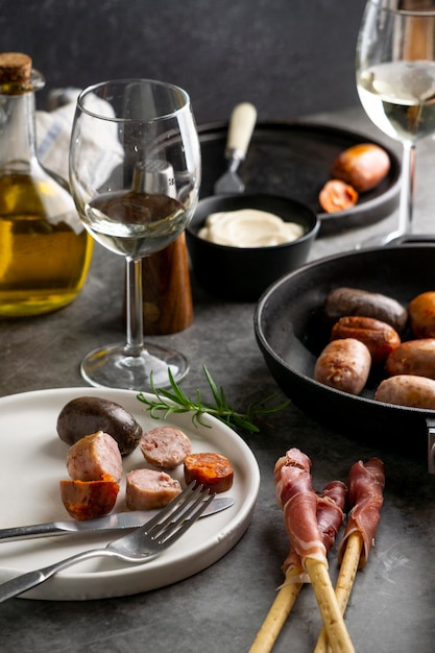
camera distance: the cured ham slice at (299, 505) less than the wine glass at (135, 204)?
Yes
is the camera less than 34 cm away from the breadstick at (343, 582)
No
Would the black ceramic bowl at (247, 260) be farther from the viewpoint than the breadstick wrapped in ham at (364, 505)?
Yes
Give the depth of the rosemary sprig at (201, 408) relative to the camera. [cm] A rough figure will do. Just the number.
95
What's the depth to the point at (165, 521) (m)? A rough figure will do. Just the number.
0.84
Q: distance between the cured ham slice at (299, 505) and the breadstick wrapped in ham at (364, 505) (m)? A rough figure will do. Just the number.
0.04
